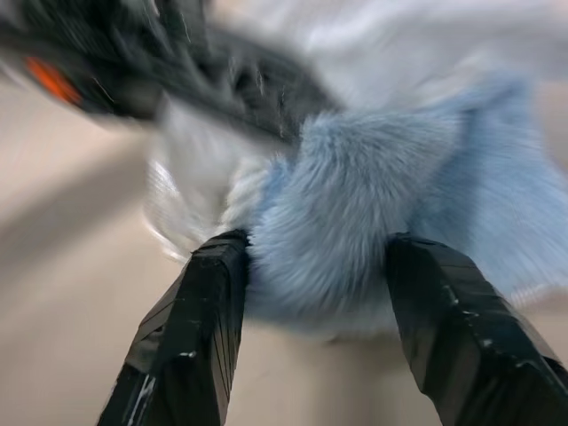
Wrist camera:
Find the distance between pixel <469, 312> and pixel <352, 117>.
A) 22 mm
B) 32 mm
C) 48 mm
C)
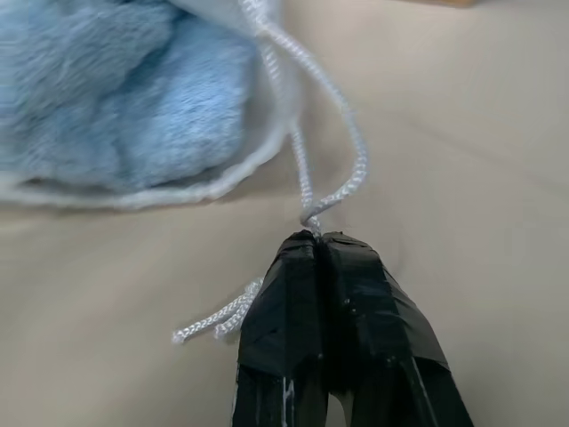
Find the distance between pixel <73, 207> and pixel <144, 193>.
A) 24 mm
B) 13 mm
A)
